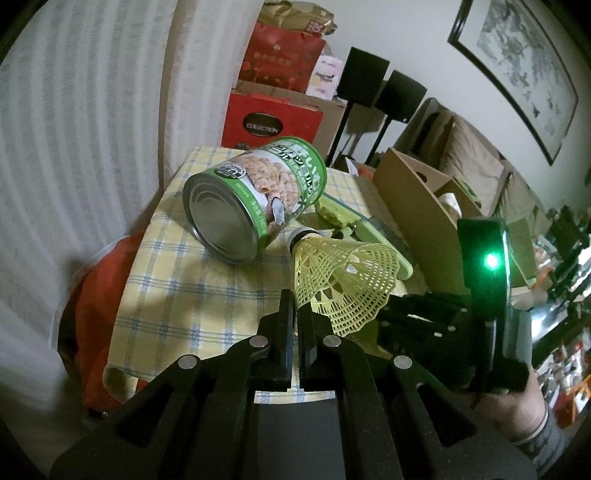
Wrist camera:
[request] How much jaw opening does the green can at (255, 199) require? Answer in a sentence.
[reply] I'd estimate 86 mm.
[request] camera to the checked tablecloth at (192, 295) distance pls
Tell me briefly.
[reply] Roughly 195 mm.
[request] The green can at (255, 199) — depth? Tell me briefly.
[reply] 180 mm.
